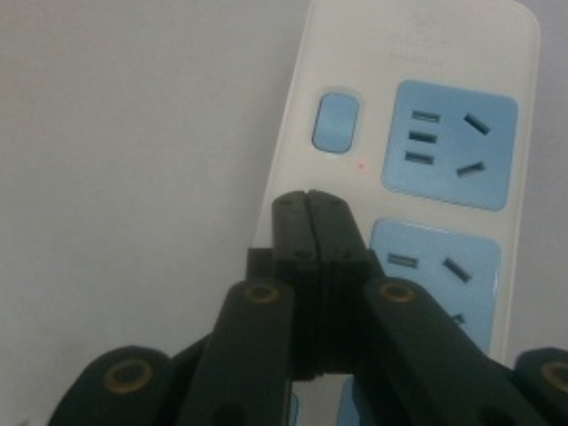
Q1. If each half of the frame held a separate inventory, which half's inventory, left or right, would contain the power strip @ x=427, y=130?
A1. right

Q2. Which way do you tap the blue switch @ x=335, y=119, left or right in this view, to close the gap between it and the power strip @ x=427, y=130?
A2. right

